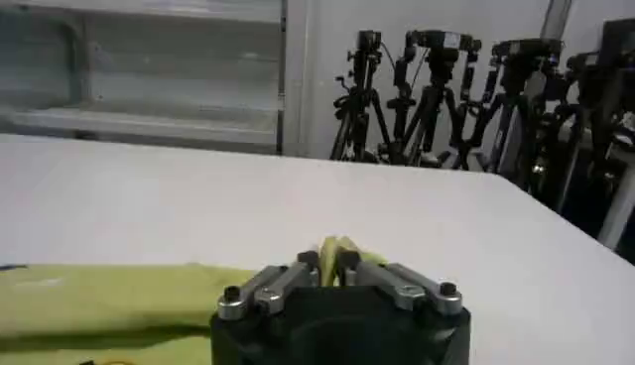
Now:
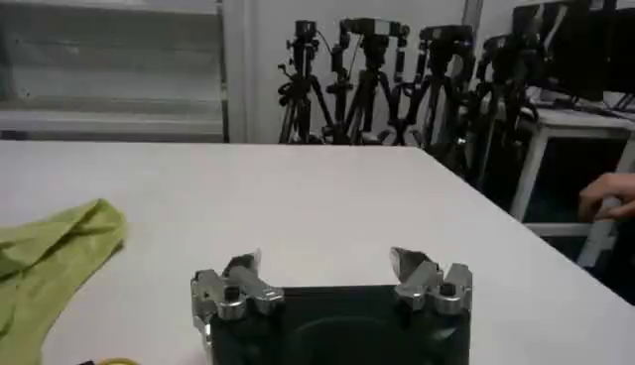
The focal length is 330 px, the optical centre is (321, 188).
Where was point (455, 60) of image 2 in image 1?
[535, 78]
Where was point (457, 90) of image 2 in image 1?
[537, 112]
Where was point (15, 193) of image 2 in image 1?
[61, 196]
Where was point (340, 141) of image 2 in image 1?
[396, 160]
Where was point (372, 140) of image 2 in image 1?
[431, 161]
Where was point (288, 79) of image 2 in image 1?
[345, 92]
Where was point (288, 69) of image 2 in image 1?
[346, 82]
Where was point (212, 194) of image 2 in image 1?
[261, 214]
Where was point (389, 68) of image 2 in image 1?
[456, 85]
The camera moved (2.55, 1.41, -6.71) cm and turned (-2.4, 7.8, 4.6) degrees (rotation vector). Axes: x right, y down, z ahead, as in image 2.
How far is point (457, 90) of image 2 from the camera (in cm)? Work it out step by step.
Match in image 1: (537, 112)
Lens distortion: small
With the camera's turn undone = (537, 112) rotated by (2.4, -7.8, -4.6) degrees = (473, 89)
Parallax in x = 473 − 457 = 16 px
Pixels from centre = 473 − 321 = 152 px
Depth = (focal length × move right − pixels from centre × move ahead) ÷ parallax = (330 × 2.55 − 152 × (-6.71)) ÷ 16 = (841.5 − (-1019.92)) ÷ 16 = 1861.42 ÷ 16 = 116.3 cm
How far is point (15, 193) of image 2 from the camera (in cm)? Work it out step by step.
Match in image 1: (61, 196)
Lens distortion: small
With the camera's turn undone = (61, 196) rotated by (2.4, -7.8, -4.6) degrees = (-19, 208)
Parallax in x = -19 − 15 = -34 px
Pixels from centre = -19 − 321 = -340 px
Depth = (focal length × move right − pixels from centre × move ahead) ÷ parallax = (330 × 2.55 − (-340) × (-6.71)) ÷ (-34) = (841.5 − 2281.4) ÷ (-34) = -1439.9 ÷ (-34) = 42.4 cm
